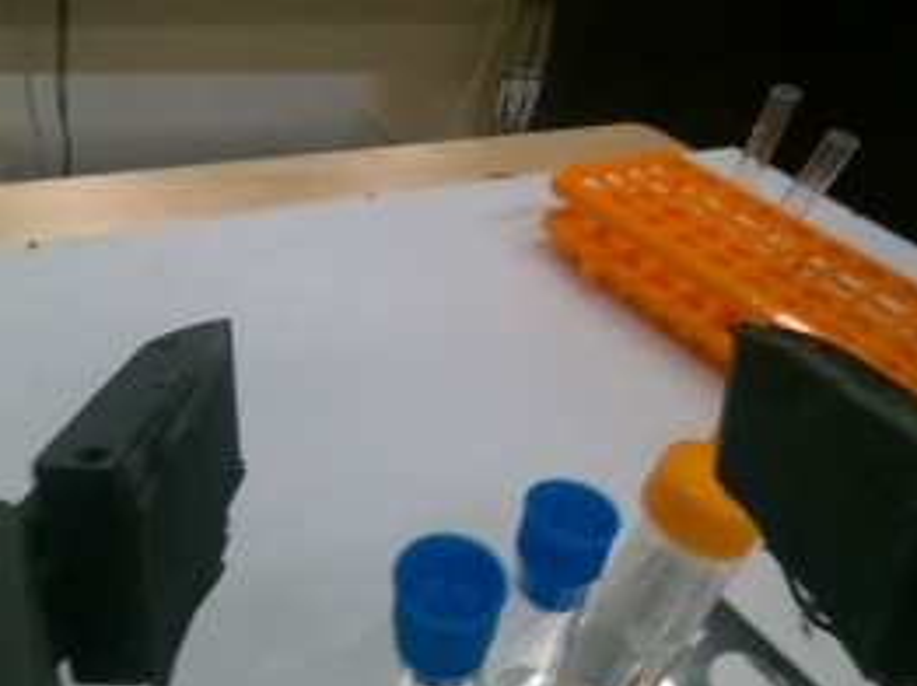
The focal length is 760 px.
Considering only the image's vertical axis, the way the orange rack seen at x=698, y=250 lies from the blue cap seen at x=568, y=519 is up.
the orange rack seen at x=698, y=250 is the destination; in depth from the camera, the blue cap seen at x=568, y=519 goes farther
